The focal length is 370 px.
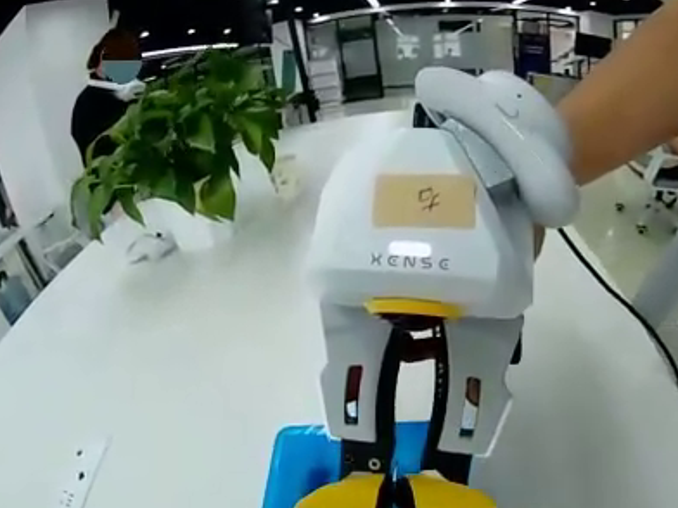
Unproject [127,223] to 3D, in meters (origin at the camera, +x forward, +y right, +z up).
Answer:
(0.965, -0.636, 0.112)

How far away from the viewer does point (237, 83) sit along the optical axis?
0.546 metres

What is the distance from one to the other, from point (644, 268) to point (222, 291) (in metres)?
1.929

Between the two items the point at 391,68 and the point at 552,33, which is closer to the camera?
the point at 552,33

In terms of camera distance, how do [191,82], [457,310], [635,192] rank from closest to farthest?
[457,310] < [191,82] < [635,192]

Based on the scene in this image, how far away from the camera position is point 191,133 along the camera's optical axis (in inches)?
18.25

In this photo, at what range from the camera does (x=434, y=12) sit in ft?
16.682

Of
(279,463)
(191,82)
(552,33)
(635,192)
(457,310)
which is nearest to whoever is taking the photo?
(457,310)

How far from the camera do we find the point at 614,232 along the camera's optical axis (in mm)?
1733

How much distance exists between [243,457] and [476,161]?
28.3 cm

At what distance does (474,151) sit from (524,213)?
26 millimetres

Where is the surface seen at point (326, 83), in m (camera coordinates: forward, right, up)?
(6.176, -0.322, 3.114)

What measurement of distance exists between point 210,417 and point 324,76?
673.4 centimetres

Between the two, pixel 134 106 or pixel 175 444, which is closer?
pixel 175 444

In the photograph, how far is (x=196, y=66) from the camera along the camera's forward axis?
1.705ft

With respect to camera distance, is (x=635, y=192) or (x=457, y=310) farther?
(x=635, y=192)

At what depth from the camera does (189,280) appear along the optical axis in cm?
55.2

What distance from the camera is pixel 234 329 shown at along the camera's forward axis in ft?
1.369

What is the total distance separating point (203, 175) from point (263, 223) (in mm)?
176

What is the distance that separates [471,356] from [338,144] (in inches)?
42.65

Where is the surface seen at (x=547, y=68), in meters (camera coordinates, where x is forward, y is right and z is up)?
(4.690, 3.164, 3.189)

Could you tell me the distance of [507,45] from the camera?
4.917 metres

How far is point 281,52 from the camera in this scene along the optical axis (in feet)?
5.055
